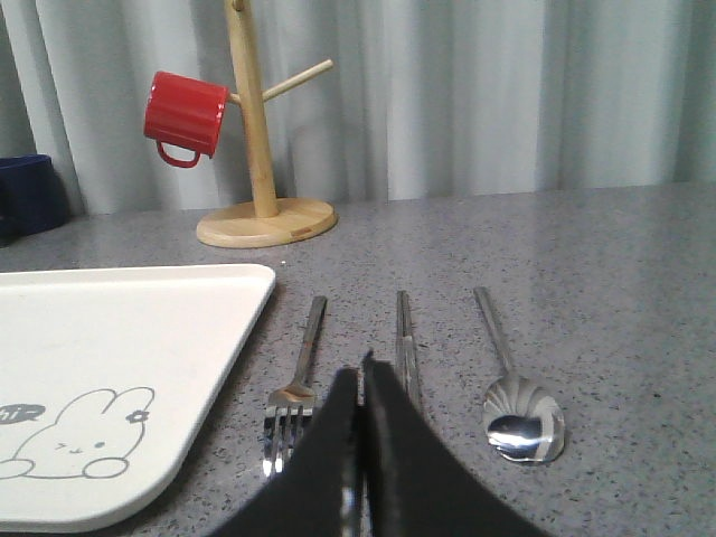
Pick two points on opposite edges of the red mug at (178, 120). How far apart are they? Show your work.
Actual span ≈ 6.7 cm
Opposite edges: (146, 112), (218, 130)
Span in pixels = √((218 - 146)² + (130 - 112)²) = 74 px
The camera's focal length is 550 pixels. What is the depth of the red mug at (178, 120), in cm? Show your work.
Distance from the camera = focal length · actual span / span in pixels = 550 · 6.7 / 74 = 49.8 cm
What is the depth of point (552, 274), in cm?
43.0
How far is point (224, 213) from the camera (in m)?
0.621
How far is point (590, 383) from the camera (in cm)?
29.4
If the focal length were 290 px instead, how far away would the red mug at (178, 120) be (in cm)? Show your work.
Distance from the camera = focal length · actual span / span in pixels = 290 · 6.7 / 74 = 26.3 cm
